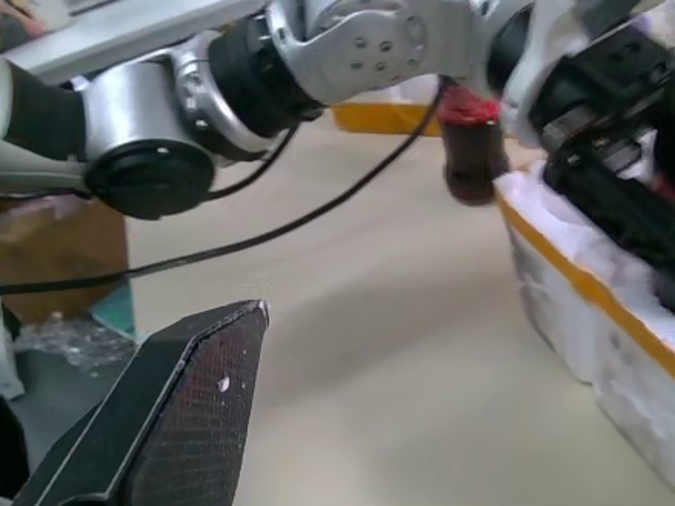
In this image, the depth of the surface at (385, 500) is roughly 31.6 cm.
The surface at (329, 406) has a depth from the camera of 37.4 cm.
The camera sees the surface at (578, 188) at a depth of 24.0 cm.
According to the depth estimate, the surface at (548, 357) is 35.5 cm from the camera.
